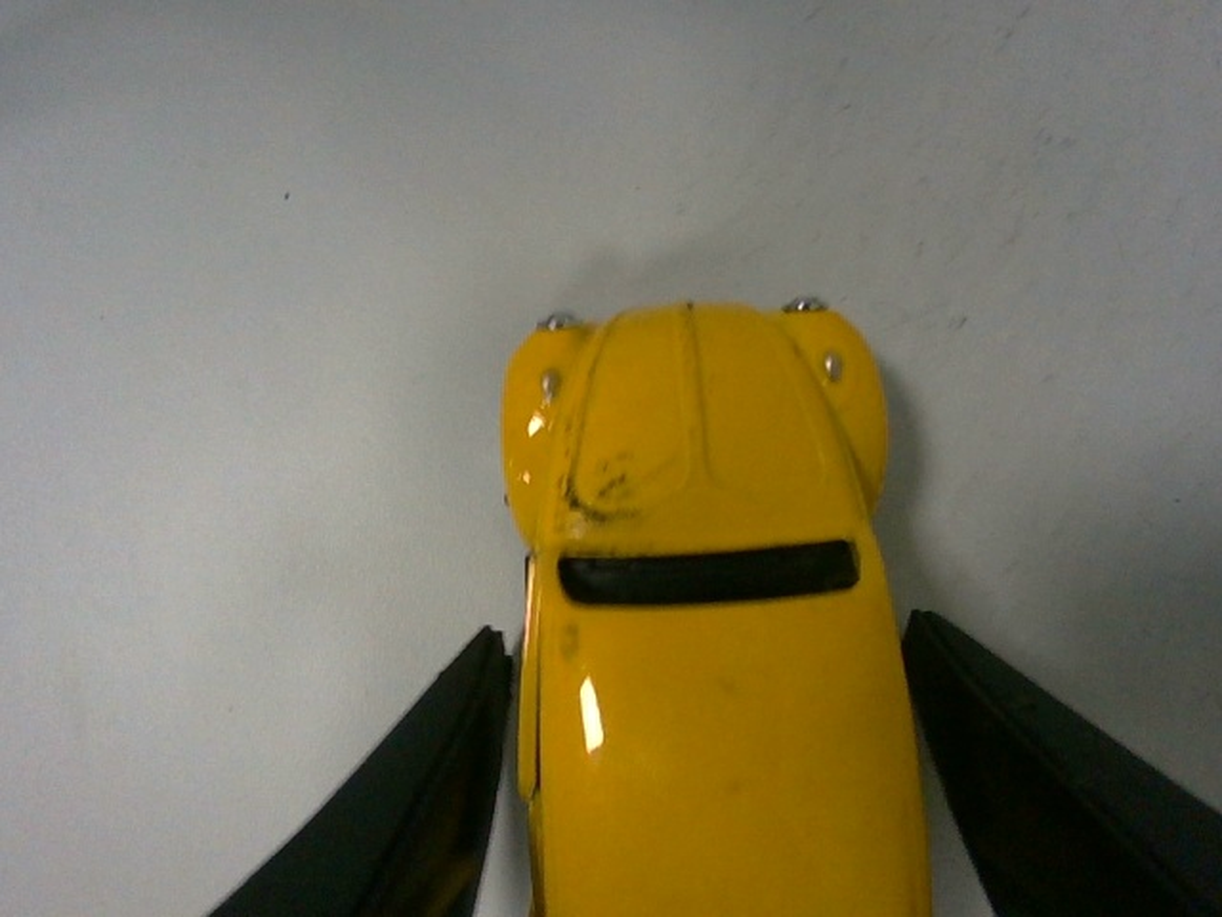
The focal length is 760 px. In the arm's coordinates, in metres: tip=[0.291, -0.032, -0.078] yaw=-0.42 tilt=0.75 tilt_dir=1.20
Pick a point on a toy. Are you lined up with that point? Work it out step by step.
Toy: pixel (707, 633)
Where the gripper would land if lowered vertically: (671, 638)
Error right in the picture ≈ 0.002 m
Error up in the picture ≈ 0.001 m
Picture right, in the arm's axes = (cos(yaw), sin(yaw)) = (cos(-0.42), sin(-0.42)) = (0.913, -0.408)
Picture up, in the arm's axes = (-sin(yaw), cos(yaw)) = (0.408, 0.913)
Move = error right × picture right + error up × picture up = 0.002 × (0.913, -0.408) + 0.001 × (0.408, 0.913) = (0.002, 0.000) m
Goal = tip + move = (0.291, -0.032) + (0.002, 0.000) = (0.293, -0.032) m
Length of the move = √(0.002² + 0.000²) = 0.002 m
Lined up (within 0.02 m)? 0.002 < 0.02, so yes
